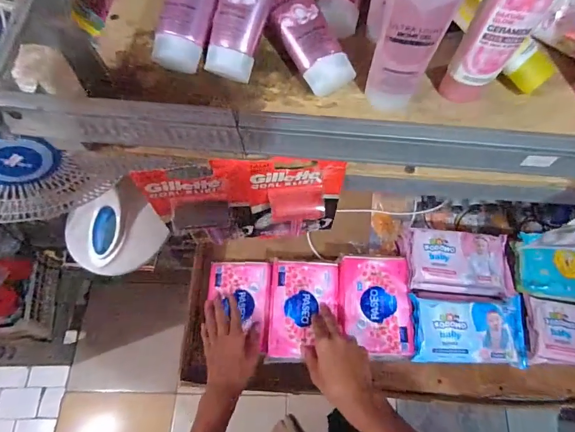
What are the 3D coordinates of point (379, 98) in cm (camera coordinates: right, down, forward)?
(8.5, -10.8, 33.8)

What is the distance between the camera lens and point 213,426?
1.651 ft

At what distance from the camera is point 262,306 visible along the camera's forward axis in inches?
25.83

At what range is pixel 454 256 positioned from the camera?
0.605 m

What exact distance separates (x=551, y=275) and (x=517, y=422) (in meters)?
0.982

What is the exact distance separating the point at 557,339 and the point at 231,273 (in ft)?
1.789

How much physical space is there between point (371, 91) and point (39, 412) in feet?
5.179

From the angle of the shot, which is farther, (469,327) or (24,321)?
(24,321)

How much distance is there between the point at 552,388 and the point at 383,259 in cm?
38.8

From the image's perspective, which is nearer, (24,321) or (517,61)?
(517,61)

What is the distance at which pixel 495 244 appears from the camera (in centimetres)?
60.9

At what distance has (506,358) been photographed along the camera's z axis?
55.3cm

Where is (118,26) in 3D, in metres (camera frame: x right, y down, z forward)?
(-0.166, -0.187, 0.376)

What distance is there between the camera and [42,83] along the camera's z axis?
0.856 ft

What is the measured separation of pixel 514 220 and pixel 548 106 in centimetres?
43.1

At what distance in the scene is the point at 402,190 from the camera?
0.742m

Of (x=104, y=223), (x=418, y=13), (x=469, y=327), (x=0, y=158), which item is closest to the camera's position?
(x=418, y=13)

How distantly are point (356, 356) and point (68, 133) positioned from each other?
0.435 meters

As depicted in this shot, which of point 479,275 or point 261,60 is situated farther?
point 479,275

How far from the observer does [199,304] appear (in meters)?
0.688

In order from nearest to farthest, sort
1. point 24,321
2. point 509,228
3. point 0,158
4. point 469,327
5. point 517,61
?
1. point 517,61
2. point 0,158
3. point 469,327
4. point 509,228
5. point 24,321

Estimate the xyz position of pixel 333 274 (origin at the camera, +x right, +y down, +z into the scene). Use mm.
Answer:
(81, 102, 639)

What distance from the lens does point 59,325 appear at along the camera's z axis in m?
1.279
